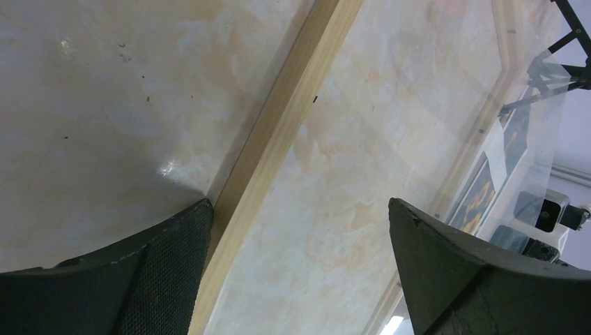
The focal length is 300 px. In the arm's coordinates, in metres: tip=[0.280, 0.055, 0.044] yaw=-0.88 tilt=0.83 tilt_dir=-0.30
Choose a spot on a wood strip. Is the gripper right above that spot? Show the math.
Wood strip: at (316, 47)
Spot straight below the gripper: (261, 183)
Offset right in the image ≈ 0.027 m
Offset up in the image ≈ 0.071 m
Image right, in the arm's axes = (cos(yaw), sin(yaw)) = (cos(-0.88), sin(-0.88)) = (0.637, -0.771)
Image up, in the arm's axes = (-sin(yaw), cos(yaw)) = (0.771, 0.637)
Move = offset right × image right + offset up × image up = 0.027 × (0.637, -0.771) + 0.071 × (0.771, 0.637) = (0.072, 0.024) m
Target = tip + move = (0.280, 0.055) + (0.072, 0.024) = (0.352, 0.079) m
Distance to move = √(0.072² + 0.024²) = 0.076 m
Lined up (within 0.02 m)? 0.076 ≥ 0.02, so no
